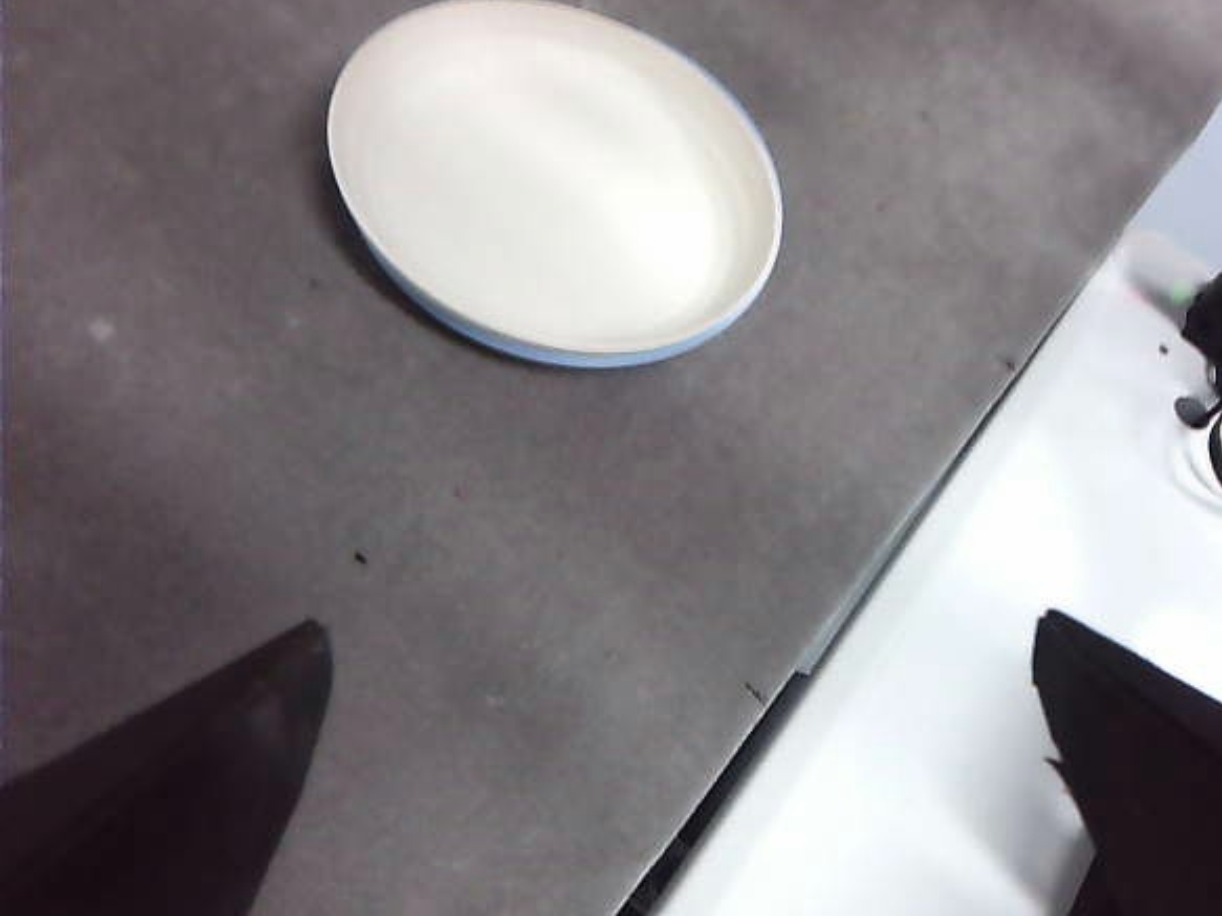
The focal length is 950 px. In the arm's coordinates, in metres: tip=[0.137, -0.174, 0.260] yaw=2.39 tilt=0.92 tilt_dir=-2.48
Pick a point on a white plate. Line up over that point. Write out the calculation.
White plate: at (548, 172)
Where the gripper would land: (546, 865)
Error right in the picture ≈ -0.023 m
Error up in the picture ≈ 0.296 m
Picture right, in the arm's axes = (cos(yaw), sin(yaw)) = (cos(2.39), sin(2.39)) = (-0.731, 0.683)
Picture up, in the arm's axes = (-sin(yaw), cos(yaw)) = (-0.683, -0.731)
Move = error right × picture right + error up × picture up = -0.023 × (-0.731, 0.683) + 0.296 × (-0.683, -0.731) = (-0.185, -0.232) m
Goal = tip + move = (0.137, -0.174) + (-0.185, -0.232) = (-0.048, -0.406) m
Length of the move = √((-0.185)² + (-0.232)²) = 0.297 m
Lined up before moving (within 0.02 m)? 0.297 ≥ 0.02, so no
